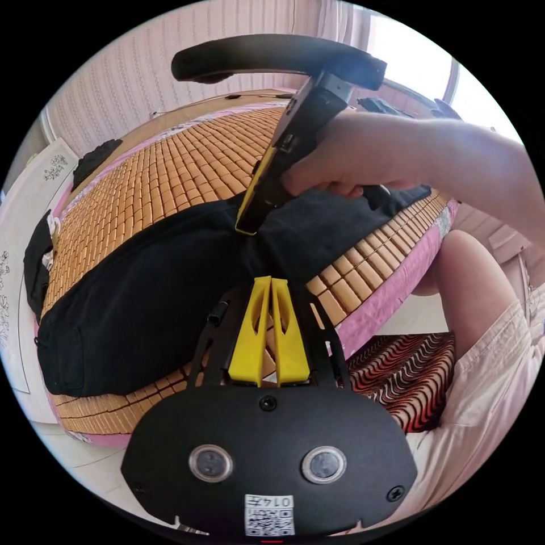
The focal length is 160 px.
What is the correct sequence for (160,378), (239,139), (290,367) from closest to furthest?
(290,367)
(160,378)
(239,139)

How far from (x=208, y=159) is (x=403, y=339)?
2.205 feet

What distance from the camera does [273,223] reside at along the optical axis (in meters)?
0.22

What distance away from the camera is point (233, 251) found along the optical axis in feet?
0.65

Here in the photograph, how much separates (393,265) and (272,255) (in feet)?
0.60

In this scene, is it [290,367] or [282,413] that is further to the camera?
[290,367]

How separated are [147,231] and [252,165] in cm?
25.1

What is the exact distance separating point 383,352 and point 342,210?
0.36m

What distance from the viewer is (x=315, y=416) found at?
0.04 metres

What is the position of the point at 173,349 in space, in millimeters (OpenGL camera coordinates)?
(-113, -81, -149)

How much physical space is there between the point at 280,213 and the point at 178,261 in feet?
0.52

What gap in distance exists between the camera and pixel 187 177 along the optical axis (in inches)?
11.05

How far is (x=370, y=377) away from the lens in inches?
10.93

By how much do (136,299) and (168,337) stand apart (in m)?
0.07

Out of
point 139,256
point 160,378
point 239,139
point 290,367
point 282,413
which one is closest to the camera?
point 282,413

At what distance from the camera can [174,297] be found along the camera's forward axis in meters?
0.17

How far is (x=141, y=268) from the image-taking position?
0.585 feet

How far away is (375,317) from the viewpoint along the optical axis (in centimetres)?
19.6

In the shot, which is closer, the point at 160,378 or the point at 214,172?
the point at 160,378

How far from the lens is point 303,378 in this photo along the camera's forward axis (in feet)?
0.20

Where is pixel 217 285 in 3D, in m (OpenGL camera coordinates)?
(-0.066, -0.009, -0.179)

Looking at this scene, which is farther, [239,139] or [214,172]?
[239,139]

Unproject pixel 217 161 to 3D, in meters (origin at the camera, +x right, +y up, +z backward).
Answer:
(-0.133, 0.274, -0.304)
